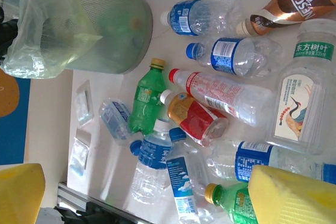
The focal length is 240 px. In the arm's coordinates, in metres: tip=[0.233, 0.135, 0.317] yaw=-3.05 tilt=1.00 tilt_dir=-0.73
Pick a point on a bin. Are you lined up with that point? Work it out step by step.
Bin: pixel (103, 20)
Spot straight below the gripper: (307, 151)
Error right in the image ≈ -0.294 m
Error up in the image ≈ 0.241 m
Image right, in the arm's axes = (cos(yaw), sin(yaw)) = (cos(-3.05), sin(-3.05)) = (-0.996, -0.091)
Image up, in the arm's axes = (-sin(yaw), cos(yaw)) = (0.091, -0.996)
Move = error right × image right + error up × image up = -0.294 × (-0.996, -0.091) + 0.241 × (0.091, -0.996) = (0.315, -0.213) m
Goal = tip + move = (0.233, 0.135) + (0.315, -0.213) = (0.548, -0.078) m
Distance to move = √(0.315² + (-0.213)²) = 0.380 m
Lined up (within 0.02 m)? 0.380 ≥ 0.02, so no
